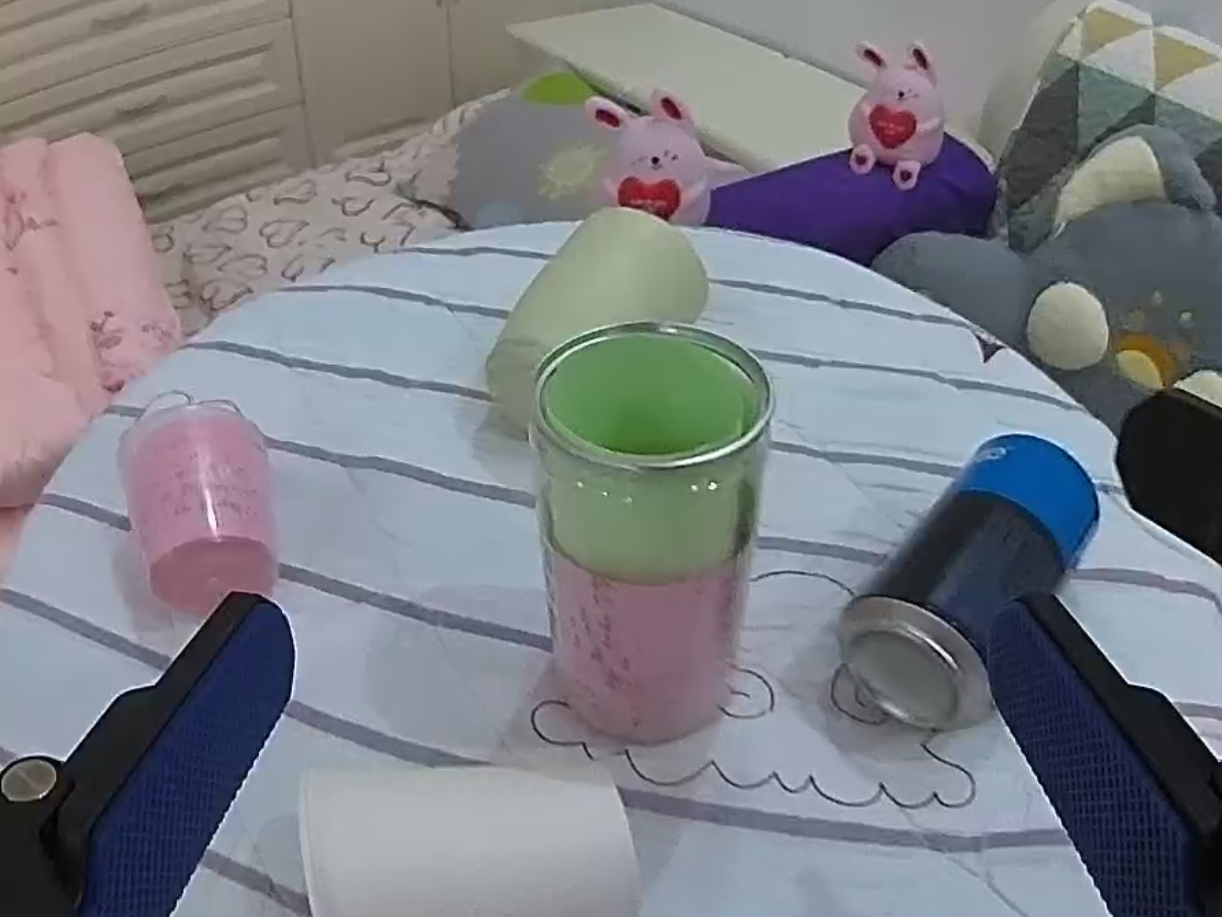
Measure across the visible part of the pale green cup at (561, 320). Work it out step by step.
True span ≈ 11.8 cm
Edge pixels: (485, 370), (690, 237)
Span in pixels = √((690 − 485)² + (370 − 237)²) = 244 px
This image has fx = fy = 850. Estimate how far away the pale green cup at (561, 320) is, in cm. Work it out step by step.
Depth = focal length × true span / span in pixels = 850 × 11.8 / 244 = 41.1 cm
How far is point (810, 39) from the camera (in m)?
1.535
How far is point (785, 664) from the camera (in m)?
0.300
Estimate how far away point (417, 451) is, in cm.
38.1
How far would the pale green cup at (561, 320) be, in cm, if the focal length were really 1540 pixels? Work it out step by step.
Depth = focal length × true span / span in pixels = 1540 × 11.8 / 244 = 74.5 cm
